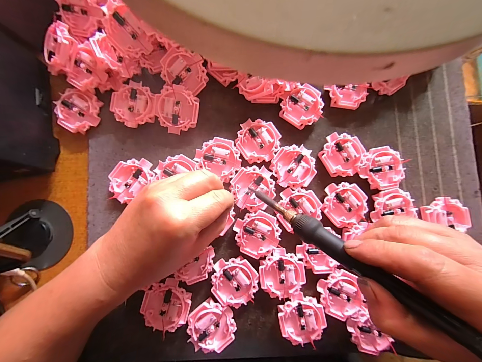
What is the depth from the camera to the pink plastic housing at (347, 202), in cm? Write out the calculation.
Edge pixels: (321, 208), (368, 208)
Actual size across the view ≈ 5.7 cm
Apparent size = 368 - 321 = 47 px
Focal length ≈ 210 px
Distance from the camera = focal length * actual size / apparent size = 210 * 5.7 / 47 = 25.5 cm
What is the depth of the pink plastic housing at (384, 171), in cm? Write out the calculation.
Edge pixels: (358, 168), (404, 168)
Actual size across the view ≈ 5.8 cm
Apparent size = 404 - 358 = 46 px
Distance from the camera = focal length * actual size / apparent size = 210 * 5.8 / 46 = 26.5 cm
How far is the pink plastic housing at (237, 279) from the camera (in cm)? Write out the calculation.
Edge pixels: (237, 257), (237, 308)
Actual size across the view ≈ 5.9 cm
Apparent size = 308 - 257 = 51 px
Distance from the camera = focal length * actual size / apparent size = 210 * 5.9 / 51 = 24.3 cm
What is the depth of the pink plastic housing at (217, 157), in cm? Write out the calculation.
Edge pixels: (196, 149), (238, 170)
Actual size across the view ≈ 5.7 cm
Apparent size = sqrt((238 - 196)^2 + (170 - 149)^2) = 47 px
Distance from the camera = focal length * actual size / apparent size = 210 * 5.7 / 47 = 25.5 cm
